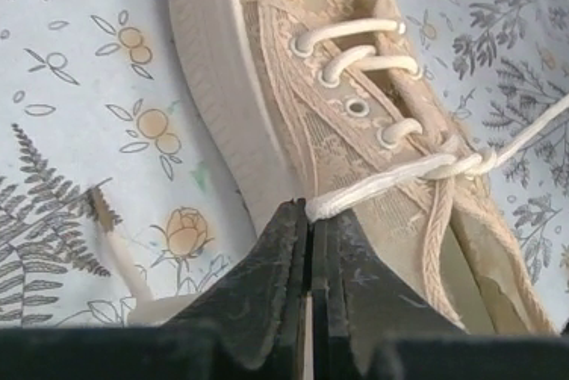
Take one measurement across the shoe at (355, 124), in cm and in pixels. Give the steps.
Real size ~ 8.4 cm
Endpoints: (242, 194), (426, 81)
Size in pixels = sqrt((426 - 242)**2 + (194 - 81)**2) = 216 px
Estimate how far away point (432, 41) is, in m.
0.36
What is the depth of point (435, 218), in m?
0.21
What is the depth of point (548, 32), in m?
0.43
